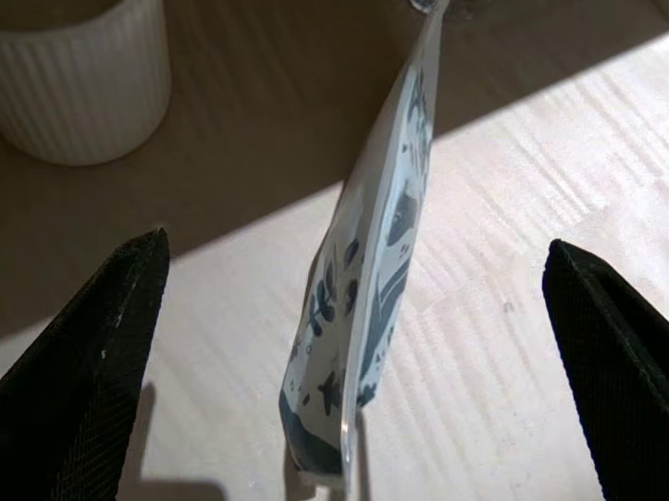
> Let me know the depth of pixel (138, 484). Answer in a sentence.
In this image, the depth of pixel (138, 484) is roughly 24.5 cm.
> What distance is pixel (129, 78) from the camera at? Answer in a sentence.
The camera depth at pixel (129, 78) is 25.2 cm.
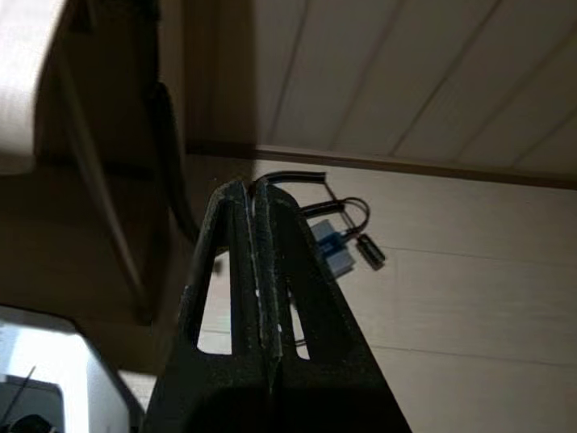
> Let me know the depth of pixel (386, 69). Answer in a sentence.
In this image, the depth of pixel (386, 69) is roughly 86.4 cm.
> What distance is pixel (485, 342) from the camera at? Answer in a sentence.
The camera depth at pixel (485, 342) is 108.4 cm.
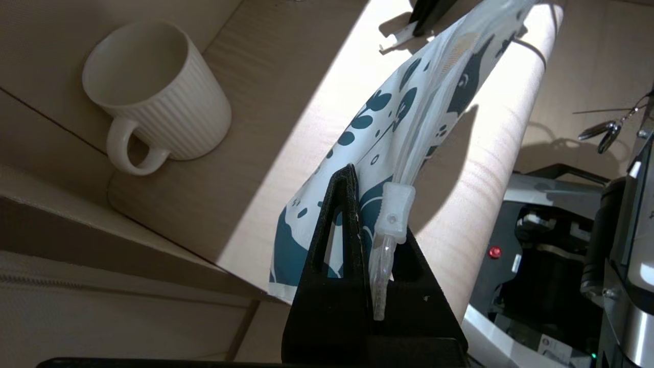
> Let me know the depth of pixel (463, 271). Answer in a sentence.
In this image, the depth of pixel (463, 271) is roughly 27.2 cm.
> What distance is pixel (361, 44) from the camera at? Answer in a sentence.
The camera depth at pixel (361, 44) is 36.4 cm.
